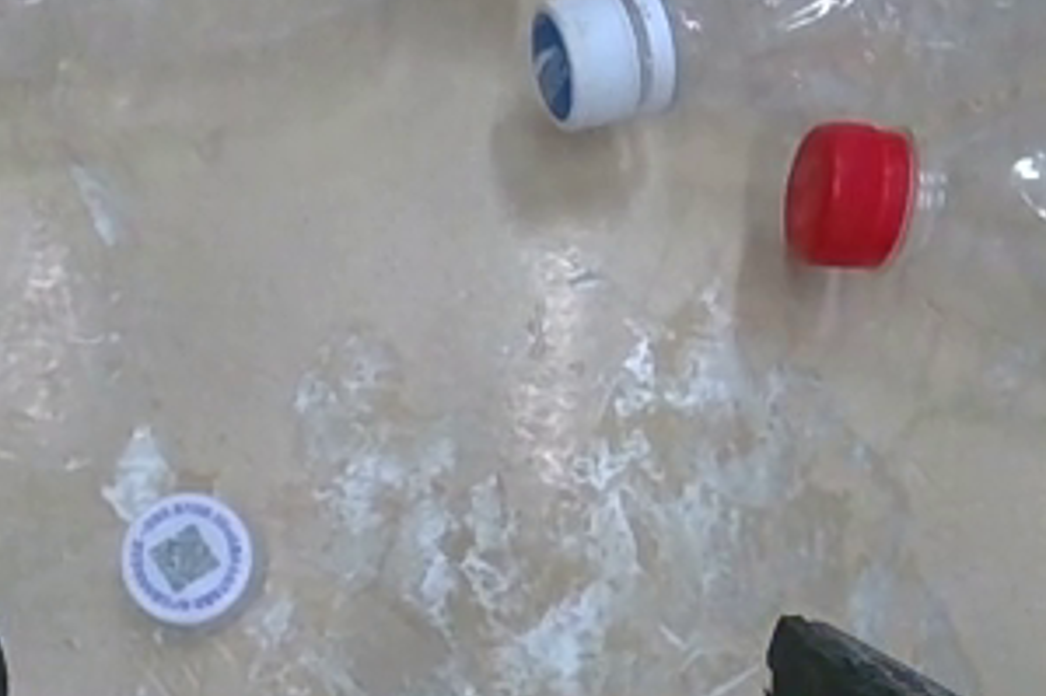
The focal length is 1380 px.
Operator: A guess about which side of the white cap located at (603, 47) the red cap located at (844, 180) is on turned out incorrect. Which side was guessed, left or right?
Robot: left
Operator: If the items were listed from top to bottom as they appear in the image, would the red cap located at (844, 180) come before the white cap located at (603, 47)?
Robot: no
Operator: If the red cap located at (844, 180) and the white cap located at (603, 47) swapped places, would the red cap located at (844, 180) end up farther left in the picture?
Robot: yes
